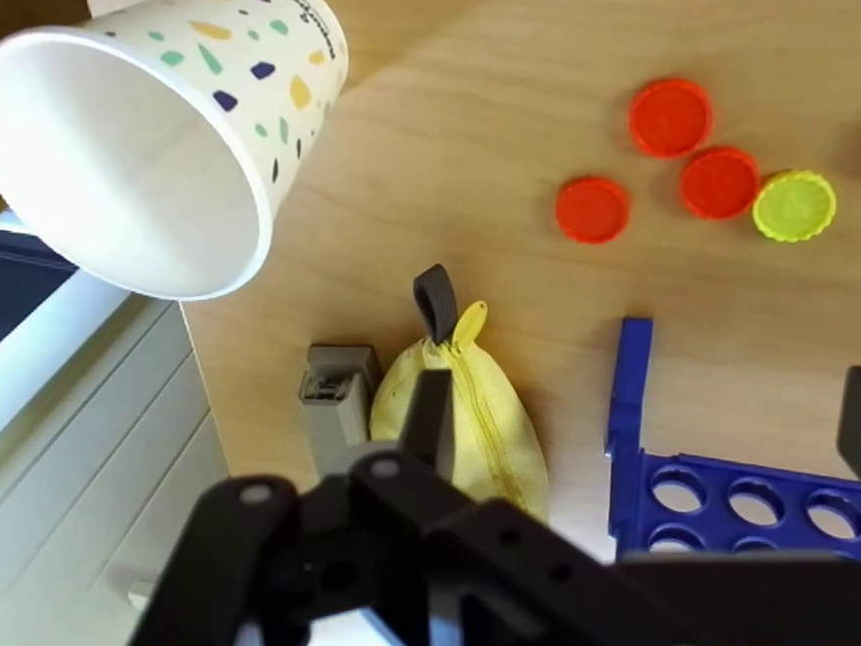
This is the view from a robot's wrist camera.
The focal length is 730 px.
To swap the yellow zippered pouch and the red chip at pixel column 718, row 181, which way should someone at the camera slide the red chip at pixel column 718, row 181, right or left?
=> Left.
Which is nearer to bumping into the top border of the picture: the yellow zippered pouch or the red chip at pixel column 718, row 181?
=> The red chip.
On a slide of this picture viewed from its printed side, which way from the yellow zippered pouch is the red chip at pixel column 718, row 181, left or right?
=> Right.
